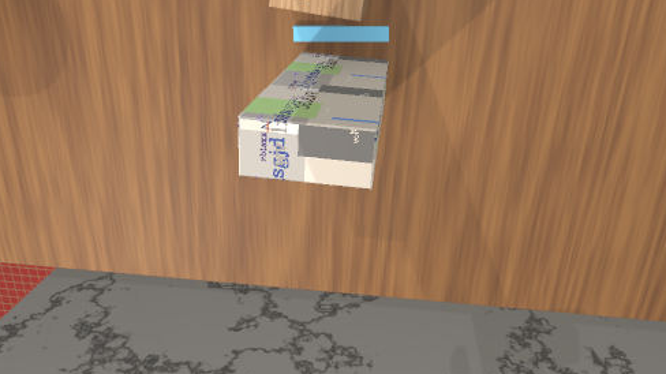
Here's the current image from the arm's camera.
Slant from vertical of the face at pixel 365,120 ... 0°
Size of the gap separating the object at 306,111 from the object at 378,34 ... 8 mm
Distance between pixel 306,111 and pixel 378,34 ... 131 mm
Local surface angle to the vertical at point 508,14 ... 90°
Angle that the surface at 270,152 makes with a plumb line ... 90°
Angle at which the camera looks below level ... 65°
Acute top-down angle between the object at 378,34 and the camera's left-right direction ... 1°
